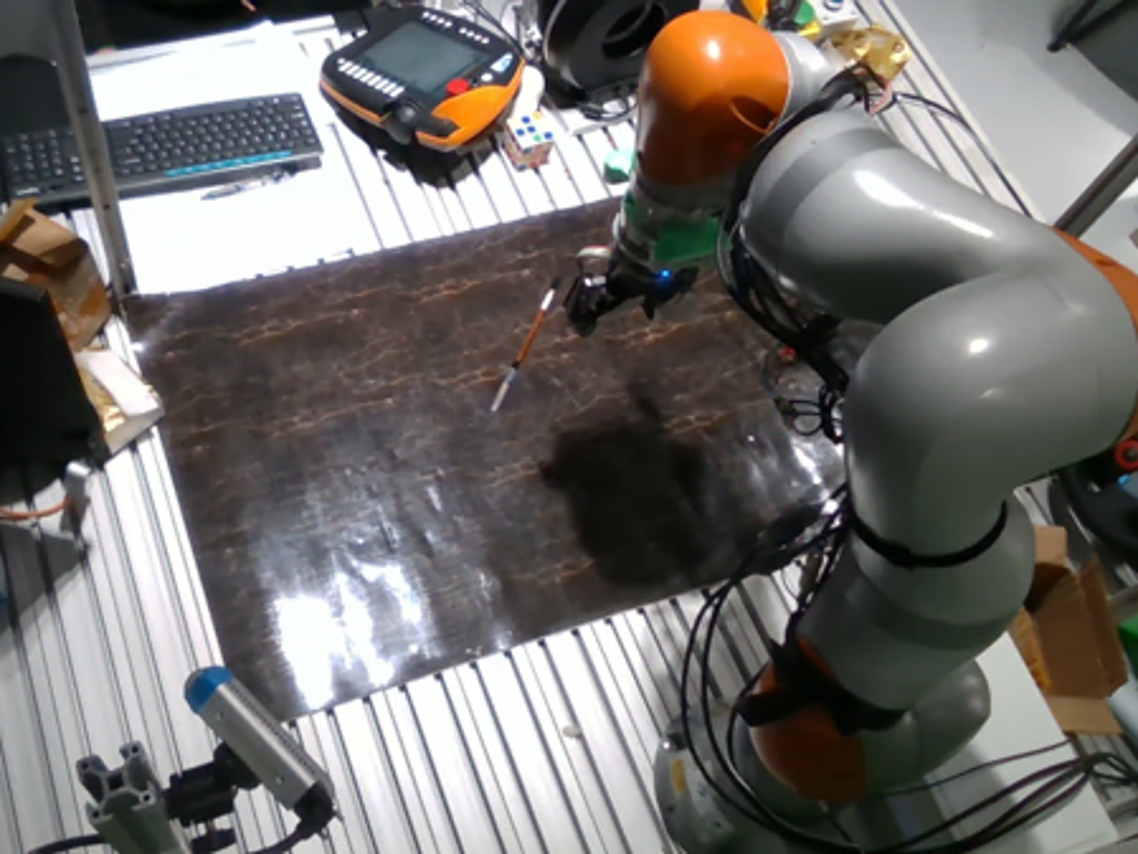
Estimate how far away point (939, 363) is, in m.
0.710
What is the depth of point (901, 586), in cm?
84.6
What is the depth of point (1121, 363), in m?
0.706
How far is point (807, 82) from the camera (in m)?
1.002
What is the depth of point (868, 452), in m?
0.758
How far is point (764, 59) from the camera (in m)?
0.963
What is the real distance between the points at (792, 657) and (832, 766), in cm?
9.3
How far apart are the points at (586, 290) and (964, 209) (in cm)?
47.6
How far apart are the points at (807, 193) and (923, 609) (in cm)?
31.8
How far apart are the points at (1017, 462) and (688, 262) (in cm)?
59.6
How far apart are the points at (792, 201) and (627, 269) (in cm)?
35.6
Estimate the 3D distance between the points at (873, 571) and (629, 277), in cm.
46.3
